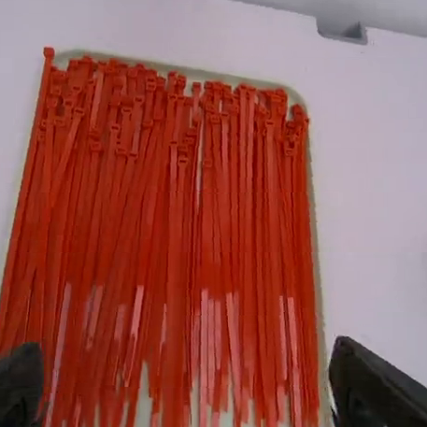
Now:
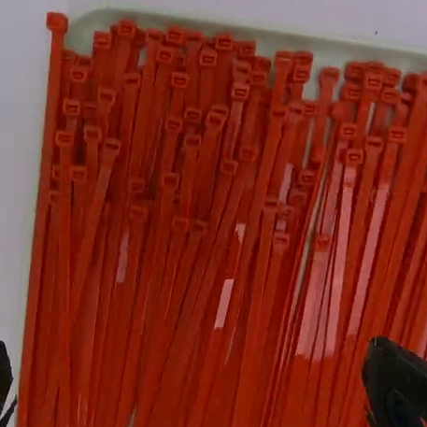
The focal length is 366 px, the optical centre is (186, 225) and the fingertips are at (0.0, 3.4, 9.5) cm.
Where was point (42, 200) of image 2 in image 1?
[34, 137]
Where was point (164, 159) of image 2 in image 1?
[110, 119]
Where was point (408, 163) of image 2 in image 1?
[243, 123]
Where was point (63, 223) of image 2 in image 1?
[47, 147]
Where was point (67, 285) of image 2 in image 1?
[49, 179]
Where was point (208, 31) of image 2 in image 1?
[131, 63]
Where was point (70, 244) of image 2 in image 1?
[52, 158]
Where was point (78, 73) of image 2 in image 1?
[60, 75]
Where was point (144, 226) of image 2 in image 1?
[99, 154]
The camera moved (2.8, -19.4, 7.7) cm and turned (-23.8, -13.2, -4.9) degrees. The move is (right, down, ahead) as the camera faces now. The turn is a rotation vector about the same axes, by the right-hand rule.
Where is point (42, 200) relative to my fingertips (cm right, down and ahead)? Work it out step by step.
Match in image 1: (34, 137)
Lens distortion: small
With the camera's turn undone = (34, 137) rotated by (23.8, 13.2, 4.9) degrees = (121, -52)
Parallax in y = -52 - 200 = -252 px
Pixels from centre = -52 - 225 = -277 px
Depth = (focal length * move down - pixels from centre * move ahead) / parallax = (366 * (-19.4) - (-277) * 7.7) / (-252) = (-7100.4 - (-2132.9)) / (-252) = -4967.5 / (-252) = 19.7 cm
Right of the camera = (x - centre x) * depth / focal length = (42 - 186) * 19.7 / 366 = -7.8 cm
Down from the camera = (y - centre y) * depth / focal length = (200 - 225) * 19.7 / 366 = -1.3 cm
From the fingertips = (right, down, depth) - fingertips = (-7.8, -1.3, 19.7) - (0.0, 3.4, 9.5) = (-7.8, -4.7, 10.2) cm
Between the fingers? no
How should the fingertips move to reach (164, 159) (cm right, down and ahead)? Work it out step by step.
Match in image 1: (110, 119)
Lens distortion: small
With the camera's turn undone = (110, 119) rotated by (23.8, 13.2, 4.9) degrees = (207, -81)
Parallax in y = -81 - 159 = -240 px
Pixels from centre = -81 - 225 = -306 px
Depth = (focal length * move down - pixels from centre * move ahead) / parallax = (366 * (-19.4) - (-306) * 7.7) / (-240) = (-7100.4 - (-2356.2)) / (-240) = -4744.2 / (-240) = 19.8 cm
Right of the camera = (x - centre x) * depth / focal length = (164 - 186) * 19.8 / 366 = -1.2 cm
Down from the camera = (y - centre y) * depth / focal length = (159 - 225) * 19.8 / 366 = -3.6 cm
From the fingertips = (right, down, depth) - fingertips = (-1.2, -3.6, 19.8) - (0.0, 3.4, 9.5) = (-1.2, -7.0, 10.3) cm
Between the fingers? no
